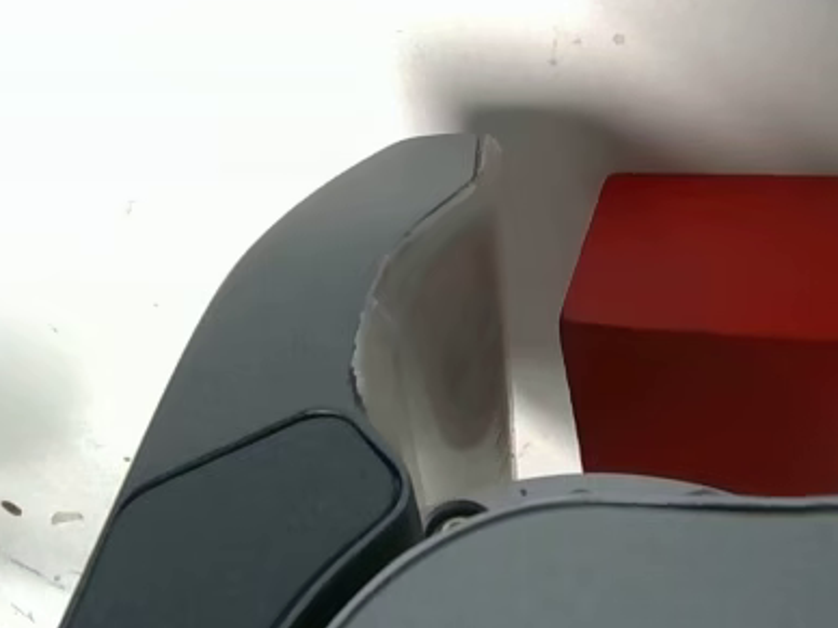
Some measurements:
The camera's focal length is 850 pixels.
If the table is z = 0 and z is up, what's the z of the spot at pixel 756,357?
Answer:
Approximately 1.6 inches
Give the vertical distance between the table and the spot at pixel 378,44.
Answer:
Approximately 0.0 inches
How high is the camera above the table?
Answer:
Approximately 5.1 inches
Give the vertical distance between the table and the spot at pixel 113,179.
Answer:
Approximately 0.0 inches
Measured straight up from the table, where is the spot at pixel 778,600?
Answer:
Approximately 3.8 inches
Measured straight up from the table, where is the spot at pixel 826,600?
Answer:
Approximately 3.8 inches
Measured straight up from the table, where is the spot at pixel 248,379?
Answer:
Approximately 3.3 inches
